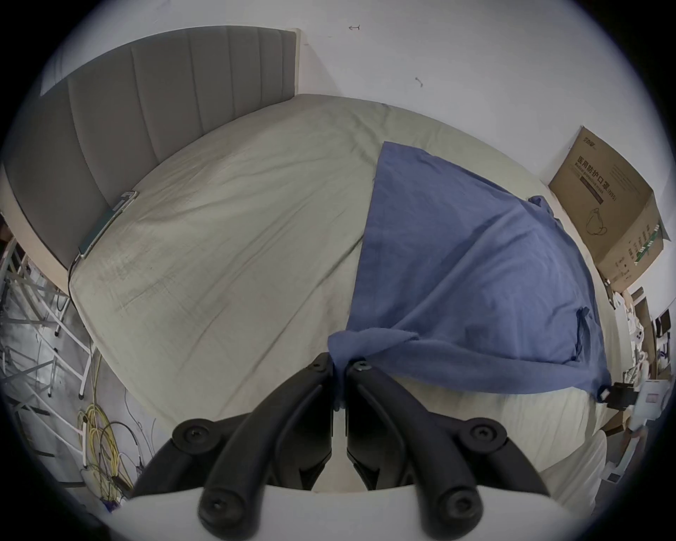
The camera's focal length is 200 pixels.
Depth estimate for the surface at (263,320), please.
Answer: 15.2 centimeters.
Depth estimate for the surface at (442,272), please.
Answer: 19.6 centimeters.
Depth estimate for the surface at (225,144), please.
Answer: 34.2 centimeters.
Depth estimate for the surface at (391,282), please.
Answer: 18.5 centimeters.
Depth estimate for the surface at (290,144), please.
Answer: 33.9 centimeters.
